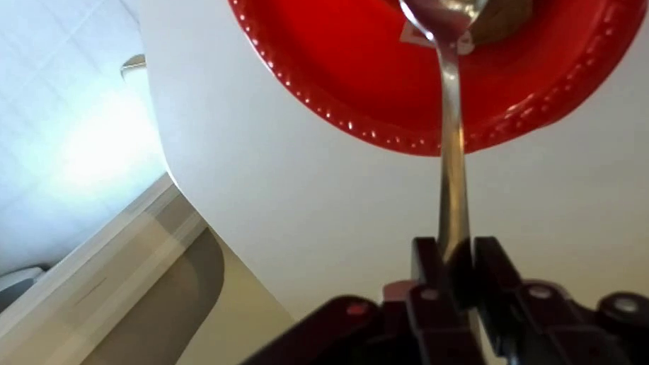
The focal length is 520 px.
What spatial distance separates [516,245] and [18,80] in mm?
1711

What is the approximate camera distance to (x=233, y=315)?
0.804 metres

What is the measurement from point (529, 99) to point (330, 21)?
8.4cm

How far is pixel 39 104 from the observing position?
165.0cm

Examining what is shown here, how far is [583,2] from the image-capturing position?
0.547 ft

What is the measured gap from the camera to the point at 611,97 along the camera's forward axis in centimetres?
20.8

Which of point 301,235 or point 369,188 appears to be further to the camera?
point 301,235

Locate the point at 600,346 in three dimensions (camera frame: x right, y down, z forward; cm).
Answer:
(5.3, 3.1, 9.4)

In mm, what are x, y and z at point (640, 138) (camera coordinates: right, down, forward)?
(134, -19, 212)

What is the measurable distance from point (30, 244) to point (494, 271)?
2470mm

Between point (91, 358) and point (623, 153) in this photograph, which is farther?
point (91, 358)

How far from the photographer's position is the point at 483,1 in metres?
0.172

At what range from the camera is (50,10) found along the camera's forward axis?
1397mm

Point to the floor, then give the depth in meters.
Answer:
[44, 84], 1.584 meters

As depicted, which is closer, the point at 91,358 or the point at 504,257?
the point at 504,257

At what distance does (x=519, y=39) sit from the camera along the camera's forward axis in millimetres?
187

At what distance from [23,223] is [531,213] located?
2.311 m

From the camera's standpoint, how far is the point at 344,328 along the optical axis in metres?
0.110
